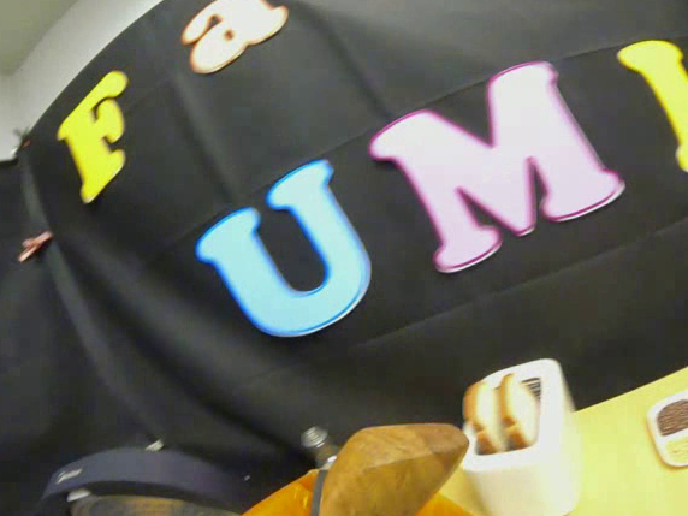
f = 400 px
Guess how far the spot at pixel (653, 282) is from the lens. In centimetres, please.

about 52.4 cm

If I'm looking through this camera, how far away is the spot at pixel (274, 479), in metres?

about 0.790 m

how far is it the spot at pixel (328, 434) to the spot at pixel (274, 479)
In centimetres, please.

about 23.8 cm

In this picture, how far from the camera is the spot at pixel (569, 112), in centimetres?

about 53.9 cm

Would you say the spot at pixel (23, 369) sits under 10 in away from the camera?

no

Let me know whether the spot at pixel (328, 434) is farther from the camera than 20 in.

yes

